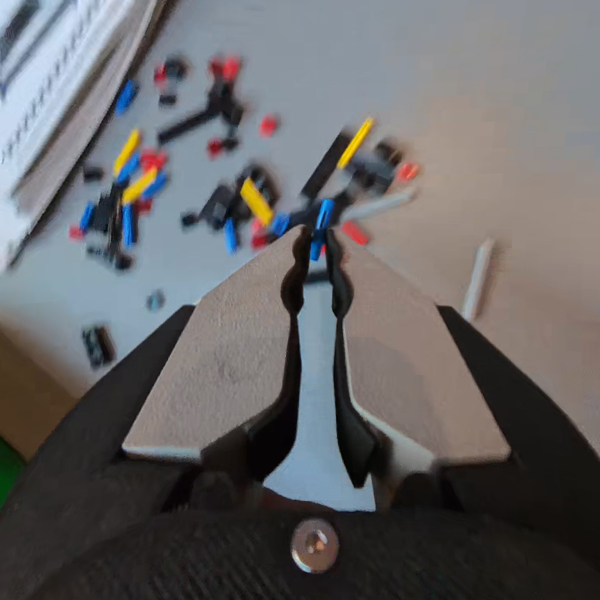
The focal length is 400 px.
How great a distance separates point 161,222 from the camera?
0.718 ft

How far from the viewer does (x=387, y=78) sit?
191mm

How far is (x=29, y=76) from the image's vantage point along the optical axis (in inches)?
8.34

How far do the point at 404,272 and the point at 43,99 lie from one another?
8.23 inches

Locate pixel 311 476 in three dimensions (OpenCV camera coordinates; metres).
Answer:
(0.007, 0.089, 0.211)

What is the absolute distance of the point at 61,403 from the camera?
0.235m

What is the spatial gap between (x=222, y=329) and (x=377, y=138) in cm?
14.9

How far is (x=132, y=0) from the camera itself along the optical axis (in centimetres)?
18.9

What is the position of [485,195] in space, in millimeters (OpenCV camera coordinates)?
(92, -52, 187)

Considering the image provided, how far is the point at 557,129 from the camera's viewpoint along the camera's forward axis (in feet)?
0.585

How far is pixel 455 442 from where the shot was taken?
0.067m

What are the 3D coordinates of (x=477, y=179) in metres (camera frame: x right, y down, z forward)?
(0.088, -0.060, 0.187)

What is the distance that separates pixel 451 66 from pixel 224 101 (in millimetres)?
117

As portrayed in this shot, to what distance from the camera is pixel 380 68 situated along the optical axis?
0.192 meters

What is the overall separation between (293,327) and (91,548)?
0.173 ft

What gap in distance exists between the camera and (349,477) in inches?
8.02
